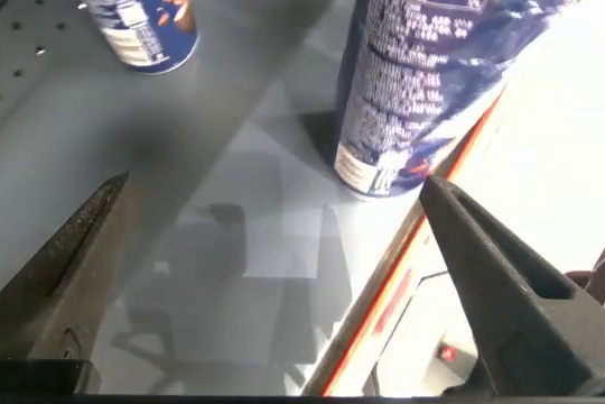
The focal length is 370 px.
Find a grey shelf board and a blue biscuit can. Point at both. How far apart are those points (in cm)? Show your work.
Grey shelf board: pixel (256, 247), depth ≈ 22.4 cm
Blue biscuit can: pixel (149, 29), depth ≈ 23.2 cm
Offset across the image ≈ 15.3 cm
Depth offset = 23.2 − 22.4 = 0.8 cm
Straight-line distance = √(offset across the image² + depth offset²) = √(15.3² + 0.8²) = 15.3 cm
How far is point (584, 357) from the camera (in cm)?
6.4
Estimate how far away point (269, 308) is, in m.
0.212
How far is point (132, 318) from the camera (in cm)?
22.0
